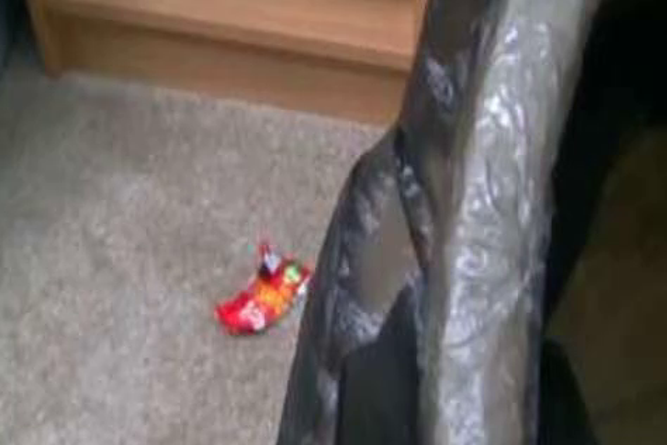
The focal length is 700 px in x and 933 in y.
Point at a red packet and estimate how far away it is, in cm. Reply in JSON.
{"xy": [263, 303], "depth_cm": 54.0}
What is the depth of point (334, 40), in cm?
65.7
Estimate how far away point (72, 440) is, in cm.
46.3
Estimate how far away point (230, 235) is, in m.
0.583
